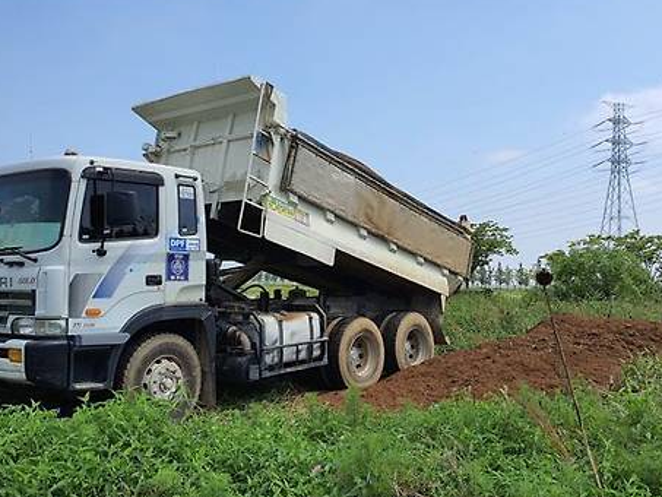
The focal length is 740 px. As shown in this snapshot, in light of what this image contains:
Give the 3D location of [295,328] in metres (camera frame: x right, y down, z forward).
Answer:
(-0.41, 0.92, 8.51)

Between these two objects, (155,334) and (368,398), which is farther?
(368,398)

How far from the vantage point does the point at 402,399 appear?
25.7 feet

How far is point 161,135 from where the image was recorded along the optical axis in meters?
8.74

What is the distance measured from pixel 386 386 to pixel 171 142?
3846mm

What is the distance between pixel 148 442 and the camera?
3.71 metres

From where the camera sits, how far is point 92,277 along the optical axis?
6212 mm

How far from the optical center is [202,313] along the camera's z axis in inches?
279

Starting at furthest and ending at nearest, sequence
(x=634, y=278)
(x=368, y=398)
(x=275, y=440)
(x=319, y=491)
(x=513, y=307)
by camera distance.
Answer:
1. (x=634, y=278)
2. (x=513, y=307)
3. (x=368, y=398)
4. (x=275, y=440)
5. (x=319, y=491)

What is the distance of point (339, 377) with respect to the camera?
9.03m

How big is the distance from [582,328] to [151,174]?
6.37 meters

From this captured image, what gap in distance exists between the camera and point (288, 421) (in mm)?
4769

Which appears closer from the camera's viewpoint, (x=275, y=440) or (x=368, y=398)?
(x=275, y=440)

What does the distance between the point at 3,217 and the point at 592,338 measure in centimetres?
726

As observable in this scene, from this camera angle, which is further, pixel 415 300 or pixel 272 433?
pixel 415 300

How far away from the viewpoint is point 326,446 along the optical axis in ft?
13.1

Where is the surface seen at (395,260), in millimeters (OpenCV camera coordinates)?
(825, 159, 9453)

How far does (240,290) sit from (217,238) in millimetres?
698

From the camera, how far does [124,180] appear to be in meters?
6.54

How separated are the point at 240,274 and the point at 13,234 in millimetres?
3005

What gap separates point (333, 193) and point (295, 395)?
2.45 meters

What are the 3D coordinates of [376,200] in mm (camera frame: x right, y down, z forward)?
(560, -587, 9112)

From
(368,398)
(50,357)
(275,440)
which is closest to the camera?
(275,440)
